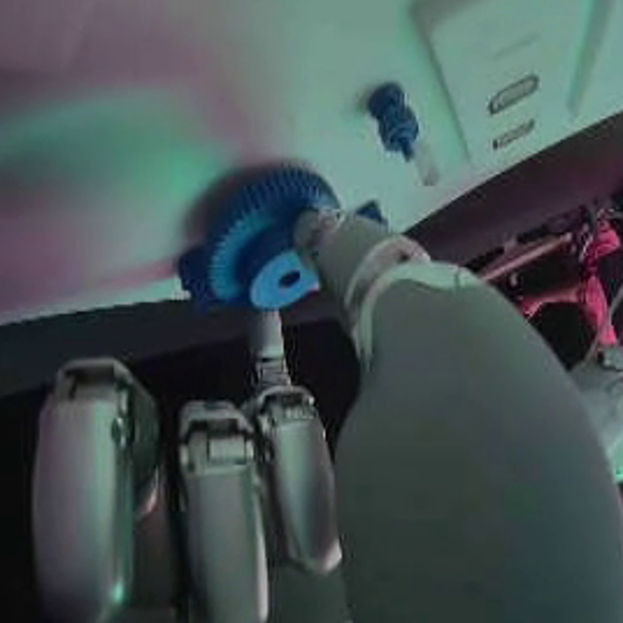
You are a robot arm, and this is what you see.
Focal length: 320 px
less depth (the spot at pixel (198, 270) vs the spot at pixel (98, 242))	The spot at pixel (98, 242)
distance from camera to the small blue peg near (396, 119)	102 mm
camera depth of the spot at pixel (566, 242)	1069 mm
